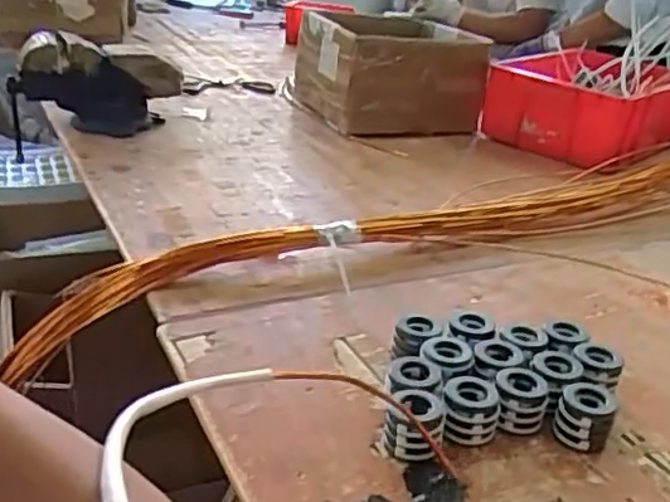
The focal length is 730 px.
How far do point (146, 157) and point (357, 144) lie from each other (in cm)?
41.0

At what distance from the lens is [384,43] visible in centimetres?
148.1

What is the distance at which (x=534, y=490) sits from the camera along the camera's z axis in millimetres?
575

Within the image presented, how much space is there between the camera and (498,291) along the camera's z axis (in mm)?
895

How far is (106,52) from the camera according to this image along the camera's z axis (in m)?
1.38

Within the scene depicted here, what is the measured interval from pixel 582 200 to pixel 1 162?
1.60m

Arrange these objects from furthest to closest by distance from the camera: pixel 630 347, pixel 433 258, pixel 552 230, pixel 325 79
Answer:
pixel 325 79
pixel 552 230
pixel 433 258
pixel 630 347

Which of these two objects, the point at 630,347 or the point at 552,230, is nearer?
the point at 630,347

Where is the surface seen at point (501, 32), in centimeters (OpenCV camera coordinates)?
(57.0, -74.3, 251.0)

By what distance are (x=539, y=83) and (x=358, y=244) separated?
800 mm

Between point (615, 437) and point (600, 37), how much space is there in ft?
5.62

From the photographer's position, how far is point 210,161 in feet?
4.19

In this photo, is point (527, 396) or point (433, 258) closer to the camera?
point (527, 396)

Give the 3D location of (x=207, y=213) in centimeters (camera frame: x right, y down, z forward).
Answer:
(-18.4, -5.3, 106.9)

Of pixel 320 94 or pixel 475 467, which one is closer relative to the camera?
pixel 475 467

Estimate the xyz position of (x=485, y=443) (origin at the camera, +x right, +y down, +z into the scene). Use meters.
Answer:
(0.131, 0.168, 0.620)

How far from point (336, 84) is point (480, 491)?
1.05 metres

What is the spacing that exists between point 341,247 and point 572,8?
1.67 metres

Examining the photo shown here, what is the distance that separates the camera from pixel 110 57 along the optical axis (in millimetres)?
1391

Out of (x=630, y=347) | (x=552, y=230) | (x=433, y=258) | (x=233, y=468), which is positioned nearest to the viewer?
(x=233, y=468)

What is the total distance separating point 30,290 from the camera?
132.1 cm

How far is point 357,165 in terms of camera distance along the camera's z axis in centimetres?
134.3

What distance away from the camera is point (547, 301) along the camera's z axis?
0.88m
